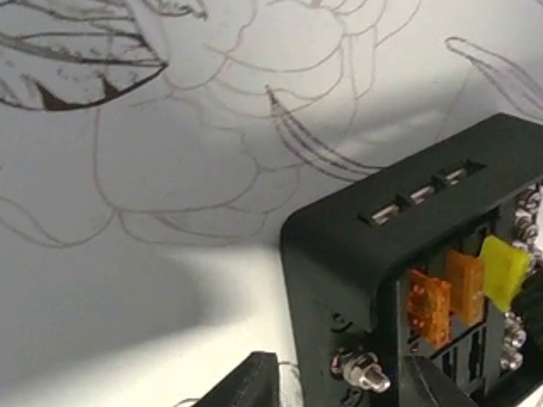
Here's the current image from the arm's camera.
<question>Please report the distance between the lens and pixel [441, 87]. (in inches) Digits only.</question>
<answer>7.0</answer>
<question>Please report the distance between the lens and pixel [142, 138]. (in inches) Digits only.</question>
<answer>5.2</answer>
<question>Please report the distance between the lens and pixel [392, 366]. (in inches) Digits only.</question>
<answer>6.2</answer>
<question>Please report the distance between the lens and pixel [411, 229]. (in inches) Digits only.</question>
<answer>5.9</answer>
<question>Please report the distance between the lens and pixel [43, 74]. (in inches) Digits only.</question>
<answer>4.6</answer>
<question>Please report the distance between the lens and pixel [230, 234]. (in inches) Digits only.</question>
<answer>6.0</answer>
